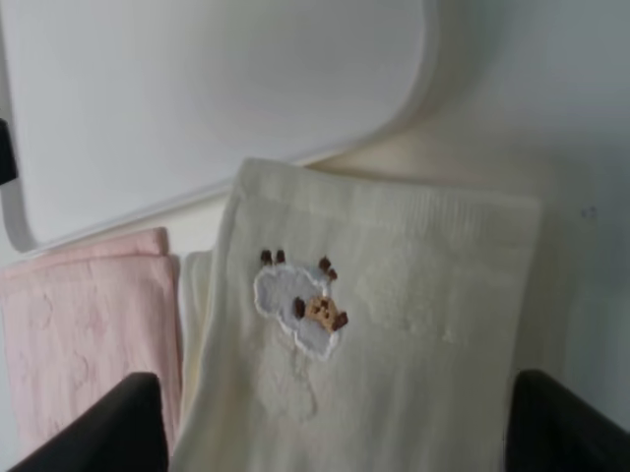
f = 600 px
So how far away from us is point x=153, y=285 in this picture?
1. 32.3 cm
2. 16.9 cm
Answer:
1.
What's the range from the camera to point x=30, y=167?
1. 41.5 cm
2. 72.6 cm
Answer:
1.
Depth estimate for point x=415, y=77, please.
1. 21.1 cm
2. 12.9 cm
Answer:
1.
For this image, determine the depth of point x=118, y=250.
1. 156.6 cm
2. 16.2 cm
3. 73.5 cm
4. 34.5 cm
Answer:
4.
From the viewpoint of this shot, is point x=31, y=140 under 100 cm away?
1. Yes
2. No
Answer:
1.
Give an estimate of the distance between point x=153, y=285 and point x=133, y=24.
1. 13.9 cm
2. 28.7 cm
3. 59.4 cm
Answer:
1.
